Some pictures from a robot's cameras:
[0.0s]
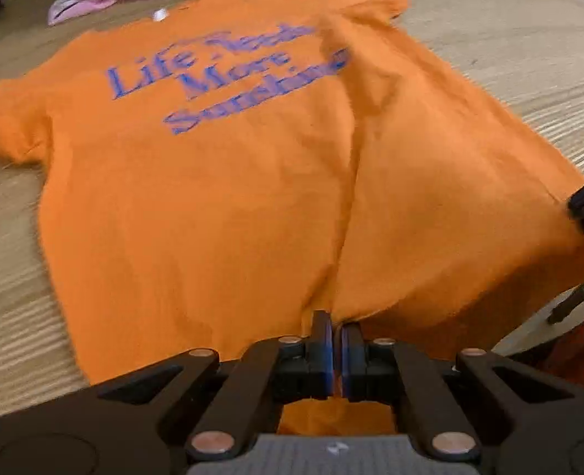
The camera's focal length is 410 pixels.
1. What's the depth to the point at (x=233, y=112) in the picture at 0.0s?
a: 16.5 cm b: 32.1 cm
b
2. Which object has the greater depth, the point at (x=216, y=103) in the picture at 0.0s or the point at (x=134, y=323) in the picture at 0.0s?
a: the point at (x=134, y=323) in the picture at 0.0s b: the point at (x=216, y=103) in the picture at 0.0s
b
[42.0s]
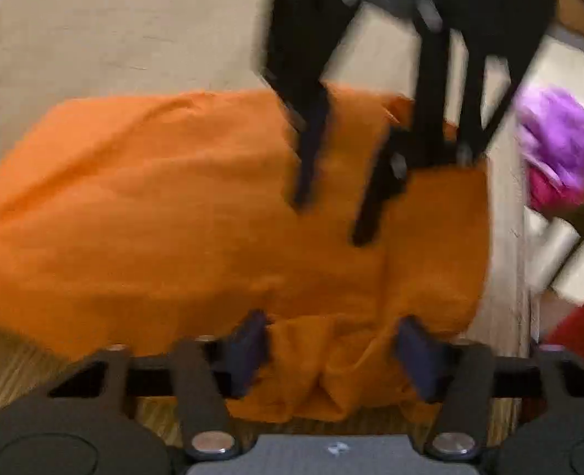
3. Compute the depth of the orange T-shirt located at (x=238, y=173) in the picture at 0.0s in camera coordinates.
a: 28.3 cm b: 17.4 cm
a
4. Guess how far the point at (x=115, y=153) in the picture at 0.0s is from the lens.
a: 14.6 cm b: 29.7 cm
b
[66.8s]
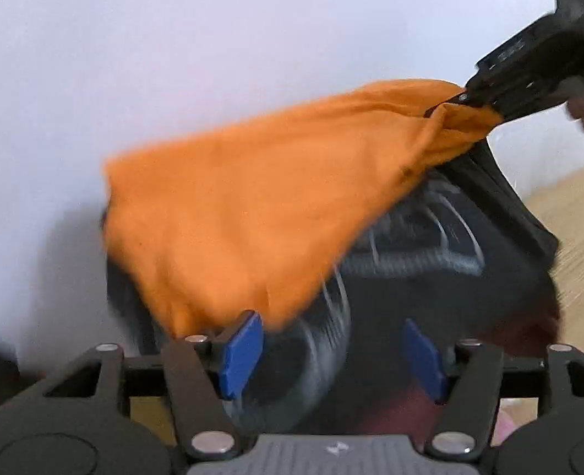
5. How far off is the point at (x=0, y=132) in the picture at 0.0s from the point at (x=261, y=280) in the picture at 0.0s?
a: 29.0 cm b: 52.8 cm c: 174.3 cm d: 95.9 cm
a
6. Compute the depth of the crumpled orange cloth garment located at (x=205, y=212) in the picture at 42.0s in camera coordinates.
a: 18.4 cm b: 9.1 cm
a
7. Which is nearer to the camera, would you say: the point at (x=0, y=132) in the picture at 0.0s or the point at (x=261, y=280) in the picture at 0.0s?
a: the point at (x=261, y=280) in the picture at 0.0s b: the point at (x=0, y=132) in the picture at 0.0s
a
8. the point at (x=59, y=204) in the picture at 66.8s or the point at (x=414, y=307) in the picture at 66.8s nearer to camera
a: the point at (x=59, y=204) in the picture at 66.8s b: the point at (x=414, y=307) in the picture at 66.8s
b
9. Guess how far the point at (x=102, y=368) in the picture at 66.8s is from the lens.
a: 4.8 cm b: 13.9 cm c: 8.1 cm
c
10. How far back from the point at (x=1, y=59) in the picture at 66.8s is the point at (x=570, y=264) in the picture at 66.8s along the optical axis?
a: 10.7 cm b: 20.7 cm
b
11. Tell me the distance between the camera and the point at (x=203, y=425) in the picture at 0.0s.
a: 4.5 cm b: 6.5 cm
b
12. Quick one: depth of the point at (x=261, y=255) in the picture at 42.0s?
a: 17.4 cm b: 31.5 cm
a
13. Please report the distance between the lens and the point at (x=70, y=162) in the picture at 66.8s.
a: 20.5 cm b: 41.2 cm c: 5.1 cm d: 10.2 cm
b
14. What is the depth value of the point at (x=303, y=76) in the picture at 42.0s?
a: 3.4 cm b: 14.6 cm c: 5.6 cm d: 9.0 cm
b
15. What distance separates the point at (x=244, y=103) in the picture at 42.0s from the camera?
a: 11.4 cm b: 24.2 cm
b
